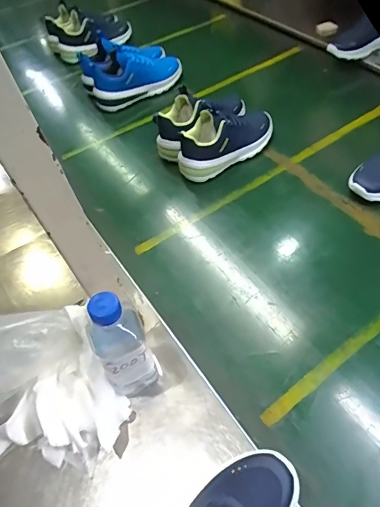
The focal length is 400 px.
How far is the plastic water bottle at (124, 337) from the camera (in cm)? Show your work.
Edges: (96, 293), (143, 390)
Actual size ≈ 12.6 cm
Size in pixels = √((143 - 96)² + (390 - 293)²) = 108 px
Depth = focal length × actual size / size in pixels = 400 × 12.6 / 108 = 46.7 cm
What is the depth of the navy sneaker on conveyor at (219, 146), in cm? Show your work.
Edges: (177, 162), (269, 113)
Actual size ≈ 20.4 cm
Size in pixels = √((269 - 177)² + (162 - 113)²) = 104 px
Depth = focal length × actual size / size in pixels = 400 × 20.4 / 104 = 78.5 cm
